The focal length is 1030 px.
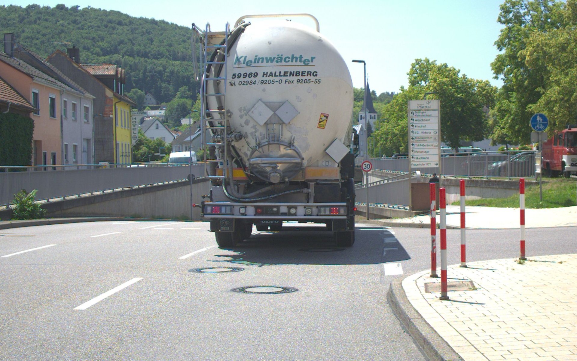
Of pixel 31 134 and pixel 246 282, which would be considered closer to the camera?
pixel 246 282

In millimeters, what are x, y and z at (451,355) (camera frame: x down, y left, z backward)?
(1307, -1217, -7602)

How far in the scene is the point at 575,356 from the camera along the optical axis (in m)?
7.30

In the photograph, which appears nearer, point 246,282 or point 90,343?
point 90,343

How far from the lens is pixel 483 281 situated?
37.9ft

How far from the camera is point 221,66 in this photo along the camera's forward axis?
16.3 metres

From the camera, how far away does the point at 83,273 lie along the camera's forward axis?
14.2 meters

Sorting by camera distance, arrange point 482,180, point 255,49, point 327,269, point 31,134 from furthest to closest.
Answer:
1. point 31,134
2. point 482,180
3. point 255,49
4. point 327,269

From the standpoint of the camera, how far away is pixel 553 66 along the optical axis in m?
49.6

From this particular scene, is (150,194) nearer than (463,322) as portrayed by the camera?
No

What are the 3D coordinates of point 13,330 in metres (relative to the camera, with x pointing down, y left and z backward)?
(1.37, 2.45, -9.25)

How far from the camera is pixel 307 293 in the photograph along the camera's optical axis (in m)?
12.1

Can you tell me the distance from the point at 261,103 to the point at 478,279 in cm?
540

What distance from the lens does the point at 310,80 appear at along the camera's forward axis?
1597cm

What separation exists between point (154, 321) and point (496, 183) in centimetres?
3928

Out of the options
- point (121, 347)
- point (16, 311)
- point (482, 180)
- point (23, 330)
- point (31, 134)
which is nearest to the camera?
point (121, 347)

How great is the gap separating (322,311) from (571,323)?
2.81 meters

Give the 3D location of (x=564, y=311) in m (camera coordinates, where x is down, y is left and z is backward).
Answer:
(1.20, -2.49, -9.23)

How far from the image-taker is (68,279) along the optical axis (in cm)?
1330

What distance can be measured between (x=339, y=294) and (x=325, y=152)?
15.7 ft

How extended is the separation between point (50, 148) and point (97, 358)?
187ft

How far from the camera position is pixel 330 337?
8944 mm

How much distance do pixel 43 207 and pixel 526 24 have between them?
90.8ft
